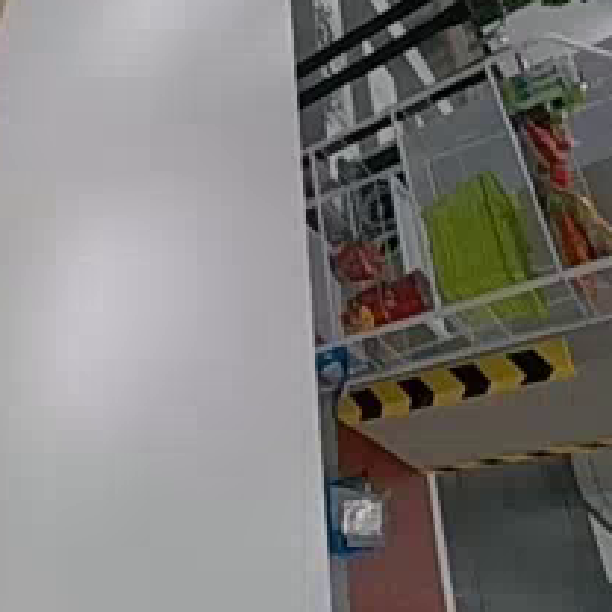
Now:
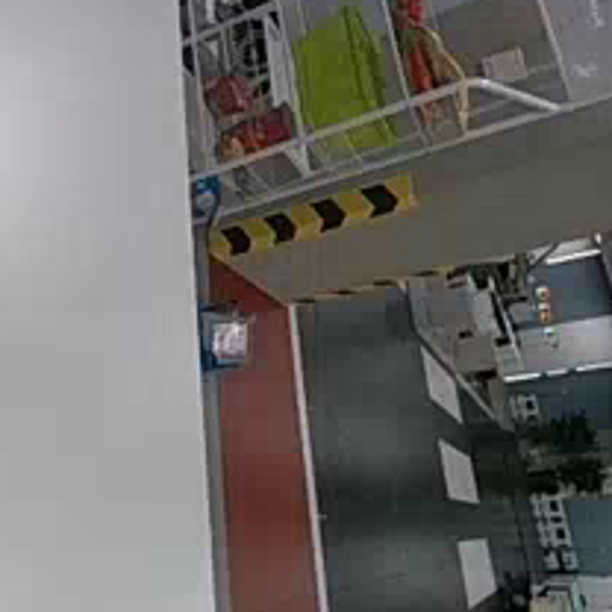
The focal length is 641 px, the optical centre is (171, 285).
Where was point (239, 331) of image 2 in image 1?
[373, 509]
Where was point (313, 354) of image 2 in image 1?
[459, 529]
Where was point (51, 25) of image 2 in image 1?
[168, 289]
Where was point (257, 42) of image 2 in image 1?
[383, 198]
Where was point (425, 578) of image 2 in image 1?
out of view
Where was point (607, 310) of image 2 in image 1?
out of view
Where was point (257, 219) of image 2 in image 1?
[389, 383]
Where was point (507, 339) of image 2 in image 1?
out of view
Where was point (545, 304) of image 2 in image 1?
out of view
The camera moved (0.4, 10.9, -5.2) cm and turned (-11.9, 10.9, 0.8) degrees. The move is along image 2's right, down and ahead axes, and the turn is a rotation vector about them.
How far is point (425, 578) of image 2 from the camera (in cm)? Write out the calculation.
Match in image 1: out of view, so can't triangulate
Depth by eye ≈ 448.1 cm
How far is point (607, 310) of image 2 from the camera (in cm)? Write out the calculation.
Match in image 1: out of view, so can't triangulate
Depth by eye ≈ 923.2 cm
